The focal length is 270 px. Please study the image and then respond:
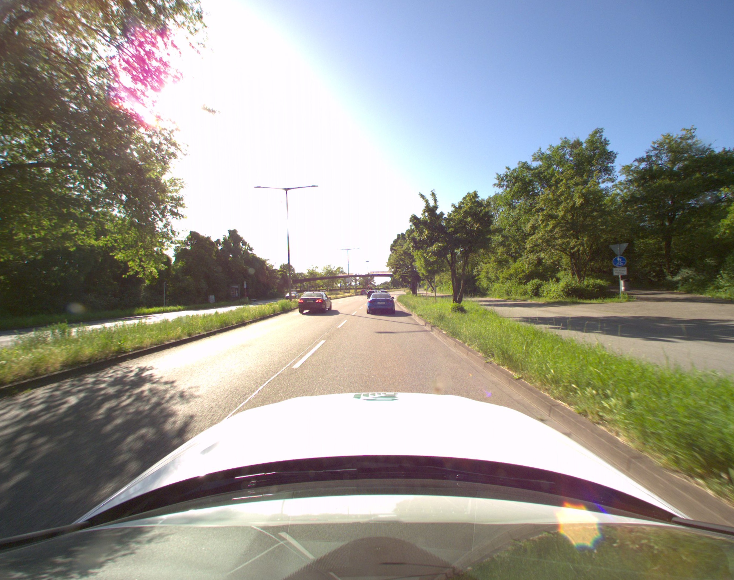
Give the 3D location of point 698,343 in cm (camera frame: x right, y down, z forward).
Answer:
(672, 113, 567)

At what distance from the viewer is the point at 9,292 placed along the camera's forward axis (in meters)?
21.8

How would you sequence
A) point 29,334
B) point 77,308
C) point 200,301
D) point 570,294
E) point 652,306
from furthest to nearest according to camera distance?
point 200,301 > point 77,308 > point 570,294 > point 652,306 > point 29,334

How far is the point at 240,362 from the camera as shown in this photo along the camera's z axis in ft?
19.7

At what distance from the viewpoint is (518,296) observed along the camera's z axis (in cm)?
2489

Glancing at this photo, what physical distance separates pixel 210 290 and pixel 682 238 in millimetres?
55207

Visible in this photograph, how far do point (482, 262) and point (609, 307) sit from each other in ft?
79.8

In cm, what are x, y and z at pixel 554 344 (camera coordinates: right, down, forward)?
(345, 106, 522)

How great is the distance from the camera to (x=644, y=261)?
26.5m

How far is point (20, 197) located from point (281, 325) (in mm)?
8652

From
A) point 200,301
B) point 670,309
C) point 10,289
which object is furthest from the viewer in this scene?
point 200,301

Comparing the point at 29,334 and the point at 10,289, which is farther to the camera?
the point at 10,289

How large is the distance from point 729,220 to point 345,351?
1832 centimetres

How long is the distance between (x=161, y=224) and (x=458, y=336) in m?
9.66

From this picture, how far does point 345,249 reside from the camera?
70051 mm

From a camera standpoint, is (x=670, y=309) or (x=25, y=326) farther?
(x=25, y=326)

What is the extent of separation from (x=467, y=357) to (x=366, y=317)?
9637mm

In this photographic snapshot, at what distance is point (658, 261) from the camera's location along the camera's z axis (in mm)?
25823

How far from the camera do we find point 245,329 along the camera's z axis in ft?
37.4

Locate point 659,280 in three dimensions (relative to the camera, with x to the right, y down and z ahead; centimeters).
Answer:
(2633, -72, 2516)

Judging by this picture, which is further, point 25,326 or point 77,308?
point 77,308

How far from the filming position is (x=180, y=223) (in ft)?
30.0

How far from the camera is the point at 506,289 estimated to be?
2755cm
